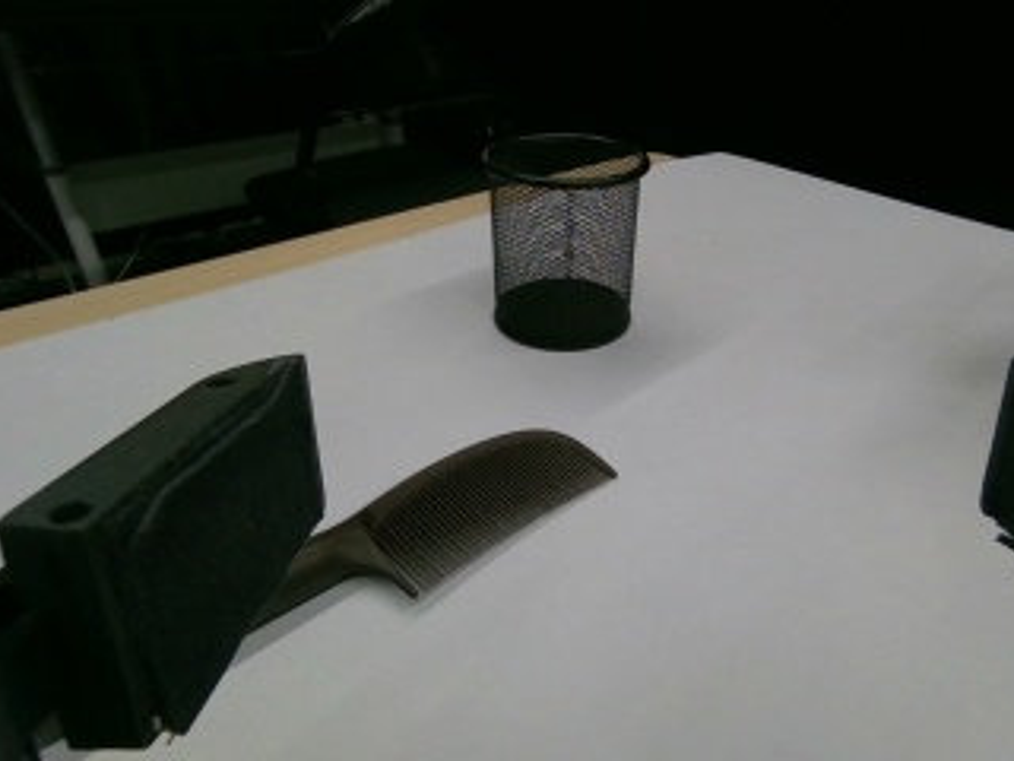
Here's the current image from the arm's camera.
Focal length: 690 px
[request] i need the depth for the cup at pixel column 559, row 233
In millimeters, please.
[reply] 354 mm
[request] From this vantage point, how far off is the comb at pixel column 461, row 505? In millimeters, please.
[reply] 275 mm
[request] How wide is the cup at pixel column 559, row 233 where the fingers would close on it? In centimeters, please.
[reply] 7.6 cm
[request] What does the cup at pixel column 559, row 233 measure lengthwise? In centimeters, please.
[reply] 12.7 cm
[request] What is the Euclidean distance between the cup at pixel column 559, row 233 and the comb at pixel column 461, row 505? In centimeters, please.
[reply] 15.2 cm
